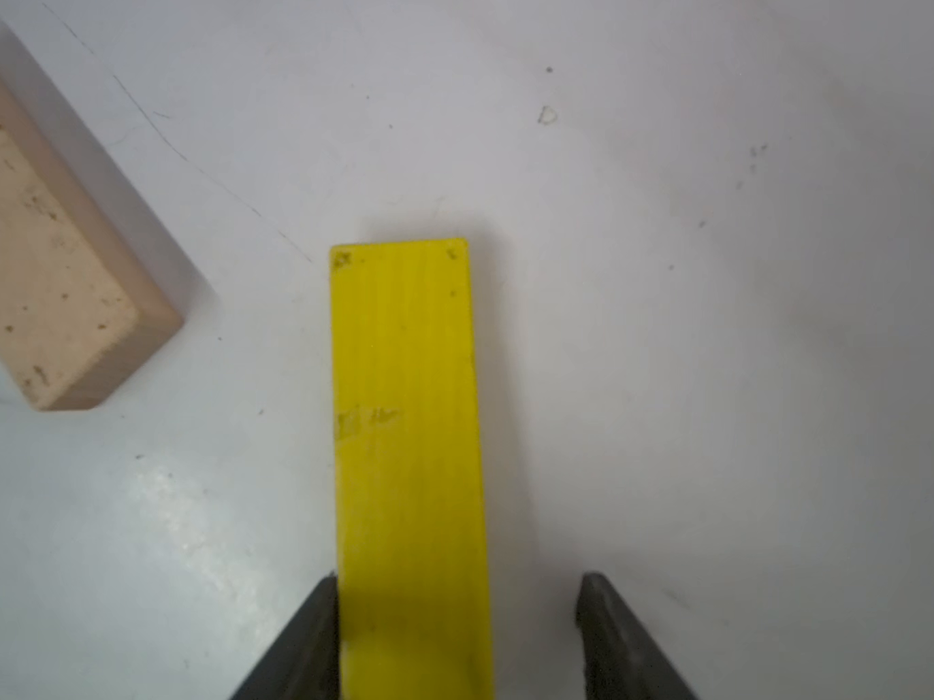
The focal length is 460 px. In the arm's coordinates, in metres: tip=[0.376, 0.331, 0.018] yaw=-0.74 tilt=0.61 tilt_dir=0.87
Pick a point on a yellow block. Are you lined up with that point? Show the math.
Yellow block: pixel (410, 450)
Going straight down, the gripper lands at: (461, 606)
Gap right in the image ≈ -0.011 m
Gap up in the image ≈ 0.031 m
Image right, in the arm's axes = (cos(yaw), sin(yaw)) = (cos(-0.74), sin(-0.74)) = (0.738, -0.674)
Image up, in the arm's axes = (-sin(yaw), cos(yaw)) = (0.674, 0.738)
Move = gap right * image right + gap up * image up = -0.011 * (0.738, -0.674) + 0.031 * (0.674, 0.738) = (0.013, 0.030) m
Goal = tip + move = (0.376, 0.331) + (0.013, 0.030) = (0.389, 0.361) m
Length of the move = sqrt(0.013^2 + 0.030^2) = 0.033 m
Lined up (within 0.02 m)? 0.033 >= 0.02, so no
